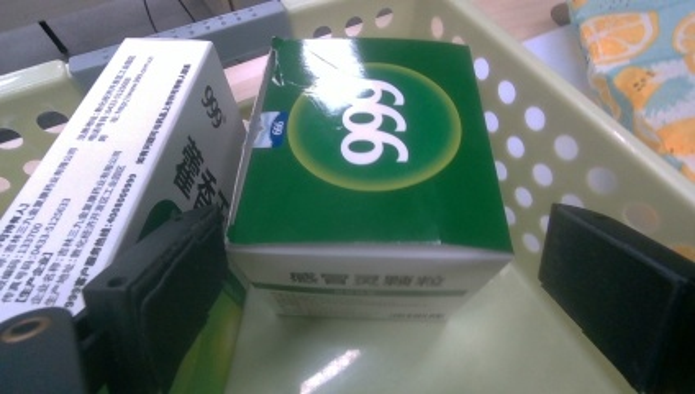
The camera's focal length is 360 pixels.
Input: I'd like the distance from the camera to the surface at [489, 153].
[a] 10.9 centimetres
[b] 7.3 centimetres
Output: [a]
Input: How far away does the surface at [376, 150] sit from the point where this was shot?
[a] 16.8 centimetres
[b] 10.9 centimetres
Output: [b]
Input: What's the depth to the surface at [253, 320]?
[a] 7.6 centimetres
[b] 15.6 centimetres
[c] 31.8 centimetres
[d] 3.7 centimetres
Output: [b]
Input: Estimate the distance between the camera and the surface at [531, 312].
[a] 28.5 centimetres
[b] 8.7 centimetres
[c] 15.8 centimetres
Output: [c]
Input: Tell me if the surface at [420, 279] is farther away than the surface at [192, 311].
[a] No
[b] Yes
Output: [b]
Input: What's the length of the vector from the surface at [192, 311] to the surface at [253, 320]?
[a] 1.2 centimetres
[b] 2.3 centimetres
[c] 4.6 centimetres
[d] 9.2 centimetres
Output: [d]
